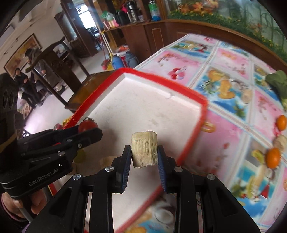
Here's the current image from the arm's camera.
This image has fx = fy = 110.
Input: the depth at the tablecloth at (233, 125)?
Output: Looking through the camera, the tablecloth at (233, 125) is about 13.9 cm away.
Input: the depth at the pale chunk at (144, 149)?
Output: Looking through the camera, the pale chunk at (144, 149) is about 10.6 cm away.
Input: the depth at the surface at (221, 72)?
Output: Looking through the camera, the surface at (221, 72) is about 20.7 cm away.
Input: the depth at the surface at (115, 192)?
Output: Looking through the camera, the surface at (115, 192) is about 6.4 cm away.
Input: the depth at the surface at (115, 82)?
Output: Looking through the camera, the surface at (115, 82) is about 23.6 cm away.
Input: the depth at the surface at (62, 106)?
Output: Looking through the camera, the surface at (62, 106) is about 171.2 cm away.
